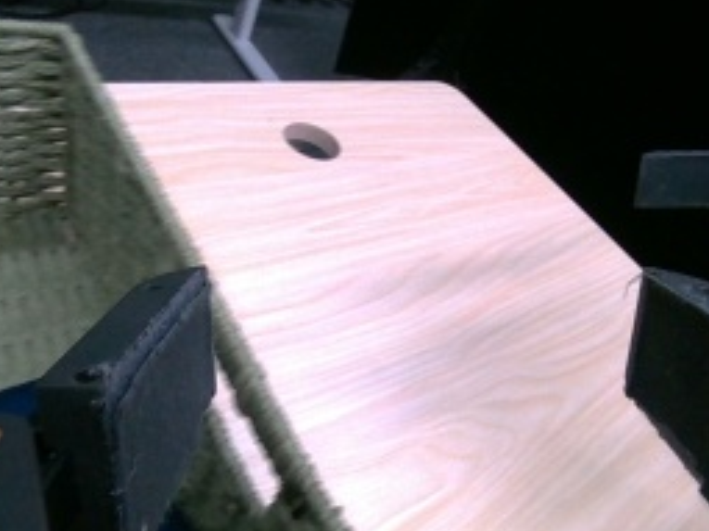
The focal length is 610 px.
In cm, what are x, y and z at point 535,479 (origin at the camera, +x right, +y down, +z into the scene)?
(10.7, 12.6, 35.2)

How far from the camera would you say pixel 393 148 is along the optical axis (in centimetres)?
54.8

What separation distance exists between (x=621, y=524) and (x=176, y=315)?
36.6 centimetres

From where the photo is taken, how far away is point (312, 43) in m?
2.22

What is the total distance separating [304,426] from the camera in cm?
32.1

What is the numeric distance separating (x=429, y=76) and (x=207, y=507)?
5.375 ft

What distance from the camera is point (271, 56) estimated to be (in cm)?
204.3

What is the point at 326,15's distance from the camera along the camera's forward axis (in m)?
2.44

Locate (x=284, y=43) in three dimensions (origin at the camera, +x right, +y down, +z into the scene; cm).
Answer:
(-24.5, -78.9, 214.7)

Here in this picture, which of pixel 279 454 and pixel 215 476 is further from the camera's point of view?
pixel 215 476

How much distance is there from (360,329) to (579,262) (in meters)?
0.25

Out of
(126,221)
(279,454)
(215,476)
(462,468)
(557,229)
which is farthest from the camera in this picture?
(557,229)

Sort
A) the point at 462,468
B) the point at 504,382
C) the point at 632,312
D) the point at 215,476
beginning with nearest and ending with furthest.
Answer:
the point at 215,476
the point at 462,468
the point at 504,382
the point at 632,312

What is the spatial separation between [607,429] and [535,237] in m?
0.19

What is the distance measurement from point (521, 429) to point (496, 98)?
140.8 centimetres

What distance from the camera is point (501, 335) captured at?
0.43 meters

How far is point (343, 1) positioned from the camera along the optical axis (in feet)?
8.41

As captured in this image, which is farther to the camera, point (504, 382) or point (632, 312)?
point (632, 312)

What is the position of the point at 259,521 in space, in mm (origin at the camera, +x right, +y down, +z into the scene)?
(-32, 86, 203)

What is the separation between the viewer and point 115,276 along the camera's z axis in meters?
0.30

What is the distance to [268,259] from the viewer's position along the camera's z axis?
0.40 metres

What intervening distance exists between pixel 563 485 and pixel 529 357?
0.310ft
